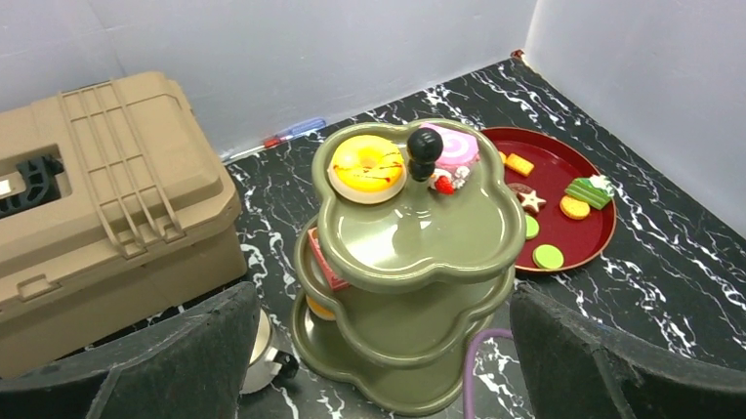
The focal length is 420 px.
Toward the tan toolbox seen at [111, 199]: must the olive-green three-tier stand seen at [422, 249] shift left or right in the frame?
left
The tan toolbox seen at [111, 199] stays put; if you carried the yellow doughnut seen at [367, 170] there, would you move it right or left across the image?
left
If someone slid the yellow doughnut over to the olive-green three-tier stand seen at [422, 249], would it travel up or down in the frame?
down
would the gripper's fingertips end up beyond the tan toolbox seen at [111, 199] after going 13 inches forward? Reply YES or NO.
YES
